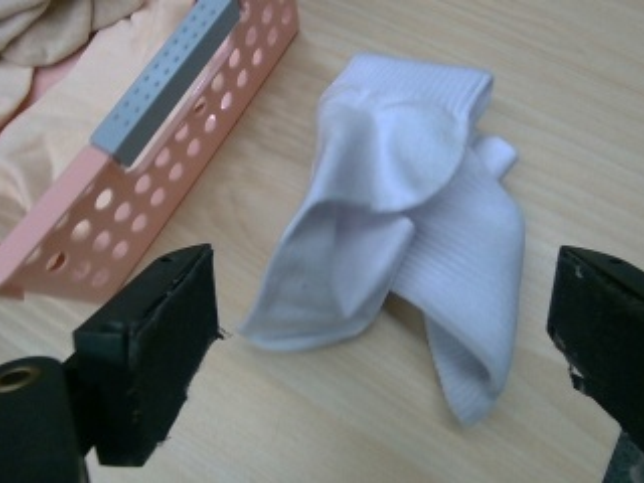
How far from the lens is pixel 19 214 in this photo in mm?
234

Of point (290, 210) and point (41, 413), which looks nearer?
point (41, 413)

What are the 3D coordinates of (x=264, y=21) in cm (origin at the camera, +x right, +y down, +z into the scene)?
(-2.8, -11.0, 21.9)

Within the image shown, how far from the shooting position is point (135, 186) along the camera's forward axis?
0.20 metres

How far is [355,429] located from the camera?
0.643 feet

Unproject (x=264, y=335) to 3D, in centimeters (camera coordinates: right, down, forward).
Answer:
(-2.6, 4.3, 20.0)

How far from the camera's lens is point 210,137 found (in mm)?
229

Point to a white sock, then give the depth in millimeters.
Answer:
(417, 216), 183 millimeters

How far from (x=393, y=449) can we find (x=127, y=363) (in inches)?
6.29

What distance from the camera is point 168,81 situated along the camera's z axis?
16.0 cm

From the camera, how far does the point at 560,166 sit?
222mm

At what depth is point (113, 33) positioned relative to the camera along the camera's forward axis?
10.48 inches

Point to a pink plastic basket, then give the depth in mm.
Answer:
[135, 186], 195 mm

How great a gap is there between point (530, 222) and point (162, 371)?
0.642ft

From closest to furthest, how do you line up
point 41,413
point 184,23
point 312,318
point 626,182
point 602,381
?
1. point 41,413
2. point 602,381
3. point 184,23
4. point 312,318
5. point 626,182

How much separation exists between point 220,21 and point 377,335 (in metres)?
0.15

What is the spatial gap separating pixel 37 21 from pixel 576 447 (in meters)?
0.36

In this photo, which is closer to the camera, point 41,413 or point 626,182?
point 41,413

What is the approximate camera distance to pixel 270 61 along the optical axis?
246 millimetres
